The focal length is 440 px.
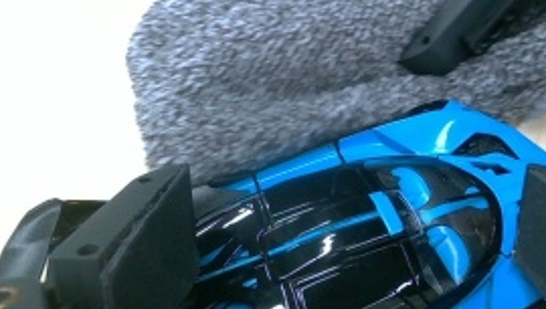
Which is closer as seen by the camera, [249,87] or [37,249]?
[37,249]

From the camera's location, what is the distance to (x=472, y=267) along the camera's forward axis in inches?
3.97

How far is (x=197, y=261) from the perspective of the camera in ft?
0.306

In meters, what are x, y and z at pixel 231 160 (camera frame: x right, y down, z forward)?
(-0.011, 0.002, 0.122)

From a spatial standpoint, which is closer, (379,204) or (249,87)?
(379,204)

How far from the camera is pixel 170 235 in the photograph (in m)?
0.081

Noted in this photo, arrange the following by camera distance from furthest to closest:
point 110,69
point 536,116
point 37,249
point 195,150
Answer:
point 110,69 → point 536,116 → point 195,150 → point 37,249

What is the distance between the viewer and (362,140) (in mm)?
126

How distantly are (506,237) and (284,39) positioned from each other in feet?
0.263

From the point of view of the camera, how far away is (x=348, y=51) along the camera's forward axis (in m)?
0.130

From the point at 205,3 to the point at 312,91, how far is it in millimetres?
44

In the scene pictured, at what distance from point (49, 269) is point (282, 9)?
9.6 centimetres

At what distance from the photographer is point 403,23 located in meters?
0.131

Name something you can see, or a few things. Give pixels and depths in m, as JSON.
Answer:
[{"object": "car", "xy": [371, 263], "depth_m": 0.095}]

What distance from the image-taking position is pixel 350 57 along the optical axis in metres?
0.130

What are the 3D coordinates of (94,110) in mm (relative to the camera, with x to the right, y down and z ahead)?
(-69, -17, 177)

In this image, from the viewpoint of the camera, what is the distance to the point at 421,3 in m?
0.131

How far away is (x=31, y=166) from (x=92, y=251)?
0.115m
